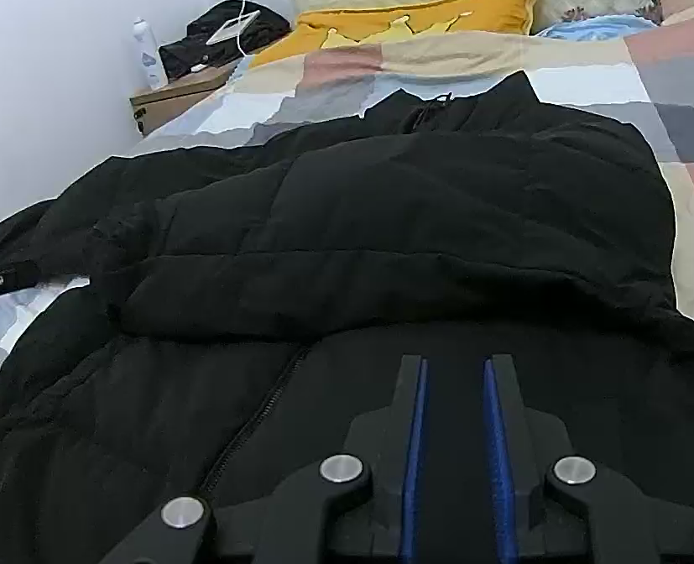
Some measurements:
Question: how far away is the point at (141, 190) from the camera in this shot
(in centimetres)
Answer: Maybe 61.1 cm.

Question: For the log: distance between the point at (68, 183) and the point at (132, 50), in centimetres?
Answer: Approximately 45.4 cm.

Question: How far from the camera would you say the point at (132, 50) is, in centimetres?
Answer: I'd say 141.4 cm.

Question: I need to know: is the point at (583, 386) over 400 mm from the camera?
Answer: nope

